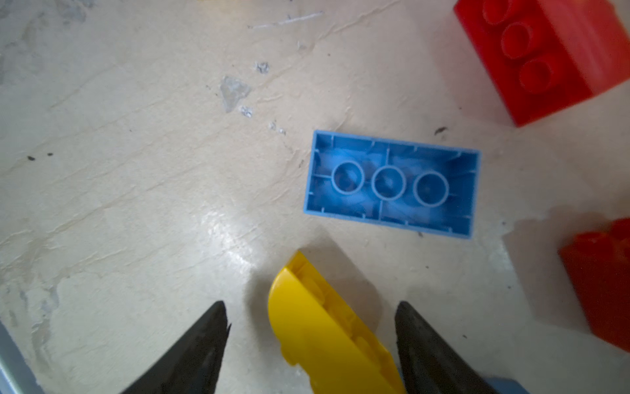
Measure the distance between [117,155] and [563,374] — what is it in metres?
0.244

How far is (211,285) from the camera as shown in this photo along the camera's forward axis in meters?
0.115

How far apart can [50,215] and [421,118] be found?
0.680 ft

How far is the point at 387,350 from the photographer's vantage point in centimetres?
9.8

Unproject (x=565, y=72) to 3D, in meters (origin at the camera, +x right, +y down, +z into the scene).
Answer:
(0.093, -0.042, 0.080)

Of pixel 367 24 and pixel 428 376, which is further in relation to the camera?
pixel 367 24

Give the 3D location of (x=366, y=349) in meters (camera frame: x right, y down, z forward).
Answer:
(0.021, 0.054, 0.083)

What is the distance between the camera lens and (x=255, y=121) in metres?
0.117

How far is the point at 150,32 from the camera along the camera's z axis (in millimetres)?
124

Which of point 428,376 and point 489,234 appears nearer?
point 428,376

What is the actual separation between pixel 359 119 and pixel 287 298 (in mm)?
85

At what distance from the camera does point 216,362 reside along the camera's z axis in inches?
3.43

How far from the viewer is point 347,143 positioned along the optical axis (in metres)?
0.097

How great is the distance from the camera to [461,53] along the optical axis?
111 mm

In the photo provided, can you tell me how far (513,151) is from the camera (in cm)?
10.7

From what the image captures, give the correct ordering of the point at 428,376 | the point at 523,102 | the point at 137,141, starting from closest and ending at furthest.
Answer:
1. the point at 428,376
2. the point at 523,102
3. the point at 137,141

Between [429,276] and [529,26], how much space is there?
0.102 m

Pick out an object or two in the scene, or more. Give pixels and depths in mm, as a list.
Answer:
- blue brick (392, 184): 95 mm
- yellow arched brick (324, 334): 81 mm
